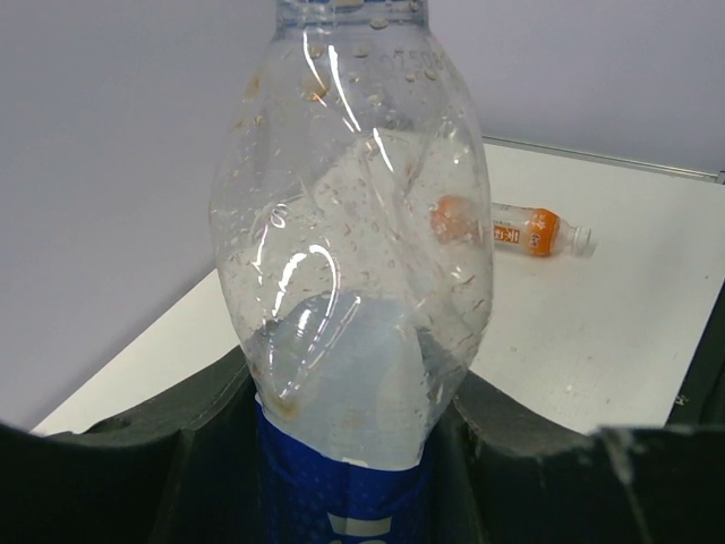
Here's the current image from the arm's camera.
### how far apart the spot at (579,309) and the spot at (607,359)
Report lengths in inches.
3.1

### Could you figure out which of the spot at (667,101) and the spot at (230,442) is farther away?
spot at (667,101)

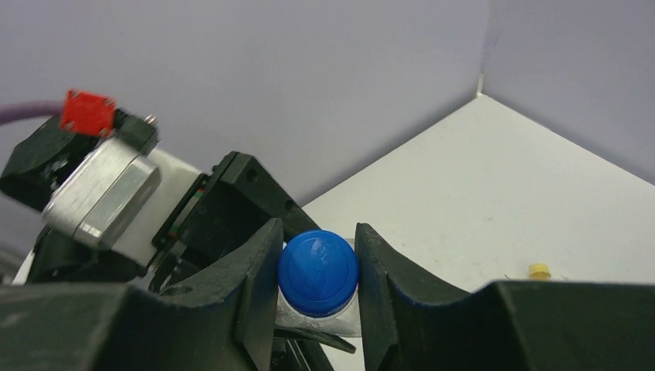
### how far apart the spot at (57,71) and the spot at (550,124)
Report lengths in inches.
37.0

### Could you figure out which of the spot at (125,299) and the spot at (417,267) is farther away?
spot at (417,267)

